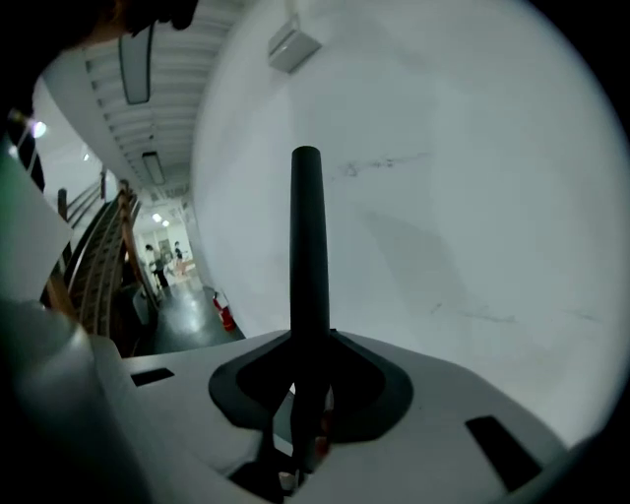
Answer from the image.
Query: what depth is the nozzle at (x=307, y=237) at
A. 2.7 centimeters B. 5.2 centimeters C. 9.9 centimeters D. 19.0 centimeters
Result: C
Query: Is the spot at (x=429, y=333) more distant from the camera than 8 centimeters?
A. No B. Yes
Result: B
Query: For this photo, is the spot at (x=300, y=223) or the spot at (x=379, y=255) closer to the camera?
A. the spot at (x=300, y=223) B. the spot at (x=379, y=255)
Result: A
